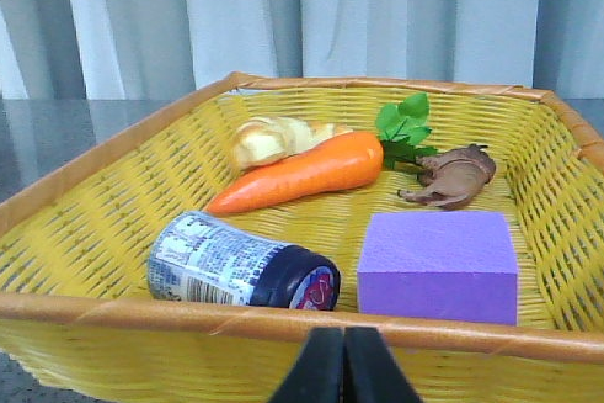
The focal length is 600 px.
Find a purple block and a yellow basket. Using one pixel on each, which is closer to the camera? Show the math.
Purple block: pixel (439, 265), depth ≈ 23.5 cm
Yellow basket: pixel (544, 341), depth ≈ 18.0 cm
Compare the depths: 18.0 < 23.5
Answer: yellow basket
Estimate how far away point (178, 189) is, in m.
0.395
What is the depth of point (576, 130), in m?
0.411
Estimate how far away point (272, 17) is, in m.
0.710
